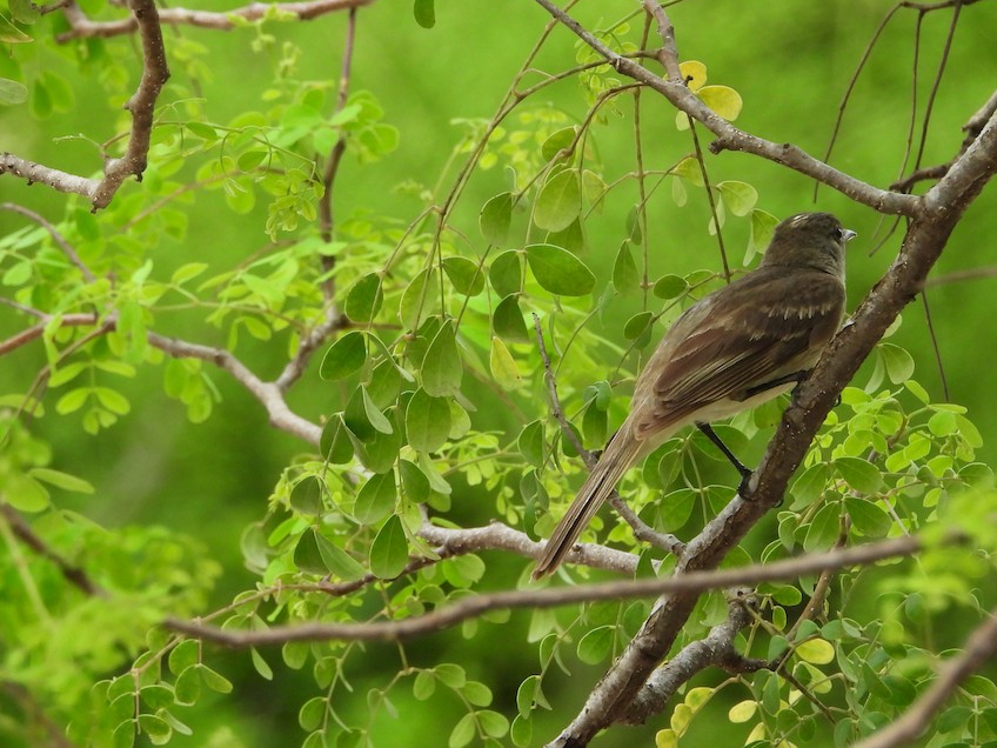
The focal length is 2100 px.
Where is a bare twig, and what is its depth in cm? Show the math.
Location: (554, 599)
Edge pixels: (171, 627), (915, 548)
Apparent size = sqrt((915 - 171)^2 + (627 - 548)^2) = 748 px
Physical size: about 24.0 cm
Depth = focal length * physical size / apparent size = 2100 * 24.0 / 748 = 67.4 cm
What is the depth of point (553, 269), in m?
0.928
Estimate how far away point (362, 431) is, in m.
0.920
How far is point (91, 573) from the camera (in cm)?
73.3
